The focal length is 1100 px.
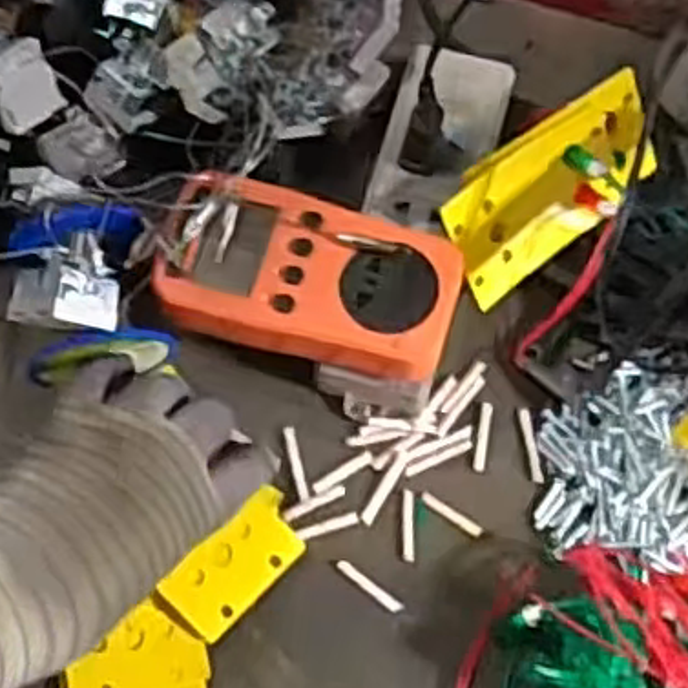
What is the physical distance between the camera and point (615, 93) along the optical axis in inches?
20.45

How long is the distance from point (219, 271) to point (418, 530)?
148 millimetres

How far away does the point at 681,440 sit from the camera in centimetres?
51.7

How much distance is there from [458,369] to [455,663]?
0.443 ft

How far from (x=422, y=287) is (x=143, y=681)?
205mm

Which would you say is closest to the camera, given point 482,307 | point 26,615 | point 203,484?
point 26,615

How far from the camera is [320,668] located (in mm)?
477

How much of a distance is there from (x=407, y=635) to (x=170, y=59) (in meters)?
0.288

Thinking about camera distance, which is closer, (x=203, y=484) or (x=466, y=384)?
(x=203, y=484)

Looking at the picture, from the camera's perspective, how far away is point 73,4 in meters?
0.546

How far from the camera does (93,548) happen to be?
0.389m

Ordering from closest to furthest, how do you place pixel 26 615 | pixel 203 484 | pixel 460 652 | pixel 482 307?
pixel 26 615 → pixel 203 484 → pixel 460 652 → pixel 482 307

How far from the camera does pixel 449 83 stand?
539 mm

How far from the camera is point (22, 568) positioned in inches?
14.73

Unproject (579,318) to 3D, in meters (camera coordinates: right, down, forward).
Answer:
(0.112, -0.012, 0.526)

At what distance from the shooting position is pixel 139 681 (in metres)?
0.464

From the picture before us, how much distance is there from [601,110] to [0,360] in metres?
0.307

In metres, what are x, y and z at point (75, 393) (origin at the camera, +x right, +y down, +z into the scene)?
(-0.109, 0.020, 0.442)

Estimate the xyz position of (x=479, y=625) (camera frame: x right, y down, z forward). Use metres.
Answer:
(0.059, 0.123, 0.483)

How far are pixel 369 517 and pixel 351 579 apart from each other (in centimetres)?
2.9

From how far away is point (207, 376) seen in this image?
0.518m

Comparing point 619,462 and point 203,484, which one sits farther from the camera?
point 619,462
